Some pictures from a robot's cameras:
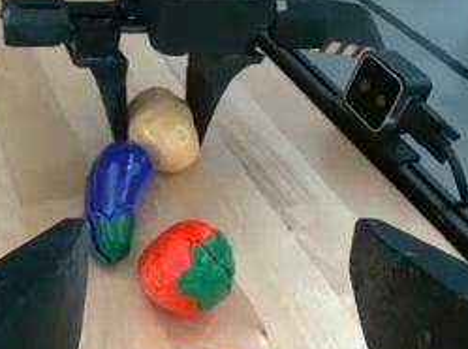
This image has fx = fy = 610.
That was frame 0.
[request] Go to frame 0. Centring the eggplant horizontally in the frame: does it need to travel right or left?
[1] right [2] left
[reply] 1
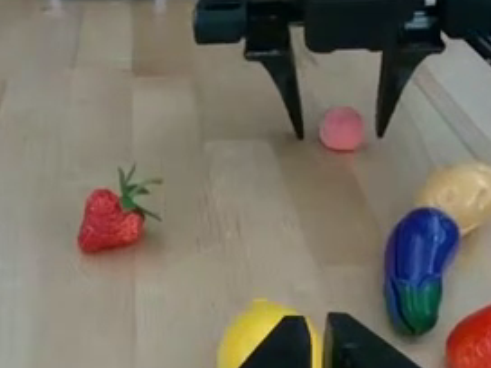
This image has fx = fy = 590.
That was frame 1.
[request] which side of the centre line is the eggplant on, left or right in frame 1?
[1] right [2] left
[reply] 1
